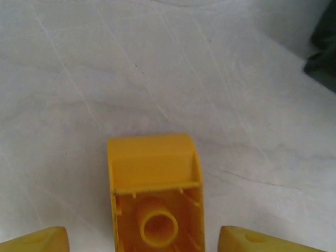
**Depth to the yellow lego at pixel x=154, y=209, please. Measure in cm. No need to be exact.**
9 cm

